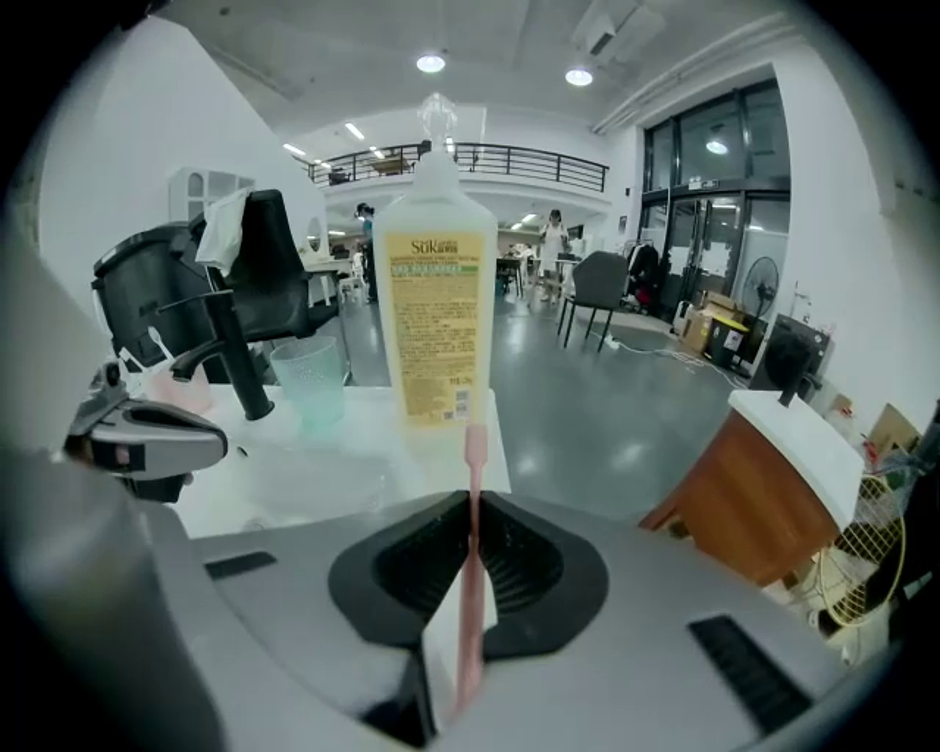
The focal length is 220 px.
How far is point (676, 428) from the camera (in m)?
1.08
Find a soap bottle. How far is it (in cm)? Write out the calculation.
Pixel: (434, 295)
Edge pixels: (379, 296), (492, 301)
Span in pixels = √((492 − 379)² + (301 − 296)²) = 113 px
Real span ≈ 8.9 cm
Distance = focal length × real span / span in pixels = 220 × 8.9 / 113 = 17.3 cm
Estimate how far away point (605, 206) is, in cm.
424.4
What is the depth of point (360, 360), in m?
1.59
